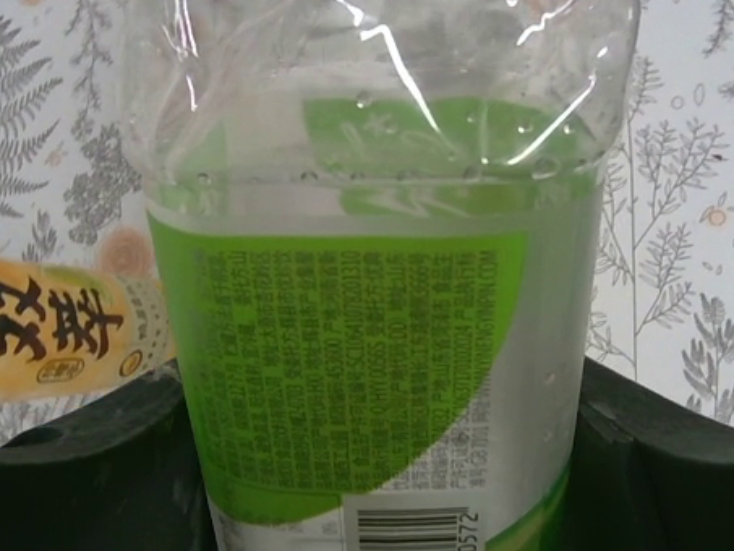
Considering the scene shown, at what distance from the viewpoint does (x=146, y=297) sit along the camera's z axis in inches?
13.23

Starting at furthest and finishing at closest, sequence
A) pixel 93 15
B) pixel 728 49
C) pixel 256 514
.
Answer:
pixel 93 15 > pixel 728 49 > pixel 256 514

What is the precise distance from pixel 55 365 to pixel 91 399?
0.134 metres

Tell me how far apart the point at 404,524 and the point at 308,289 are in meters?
0.032

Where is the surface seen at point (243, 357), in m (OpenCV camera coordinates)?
(-0.013, 0.009, 0.070)

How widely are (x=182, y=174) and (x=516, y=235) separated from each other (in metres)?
0.033

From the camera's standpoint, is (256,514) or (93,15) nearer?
(256,514)

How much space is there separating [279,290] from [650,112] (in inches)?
12.29

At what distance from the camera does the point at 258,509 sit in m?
0.080

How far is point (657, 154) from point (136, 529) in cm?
31.4

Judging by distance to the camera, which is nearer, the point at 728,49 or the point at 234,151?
the point at 234,151

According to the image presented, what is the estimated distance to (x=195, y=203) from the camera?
0.063 m

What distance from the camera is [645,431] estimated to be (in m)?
0.077

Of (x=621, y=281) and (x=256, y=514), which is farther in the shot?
(x=621, y=281)

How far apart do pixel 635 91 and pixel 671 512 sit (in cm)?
30.7

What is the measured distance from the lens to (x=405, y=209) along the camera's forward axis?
5.9 cm

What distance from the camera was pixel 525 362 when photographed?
68 mm

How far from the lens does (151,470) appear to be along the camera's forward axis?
0.257 feet

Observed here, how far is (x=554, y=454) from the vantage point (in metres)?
0.079

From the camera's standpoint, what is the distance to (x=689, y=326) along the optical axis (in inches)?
12.13

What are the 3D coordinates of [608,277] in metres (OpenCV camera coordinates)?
(0.123, 0.001, 0.320)

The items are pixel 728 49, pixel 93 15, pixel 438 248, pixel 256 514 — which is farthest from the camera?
pixel 93 15

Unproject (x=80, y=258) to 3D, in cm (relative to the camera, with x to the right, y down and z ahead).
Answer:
(-18.5, -1.1, 41.2)
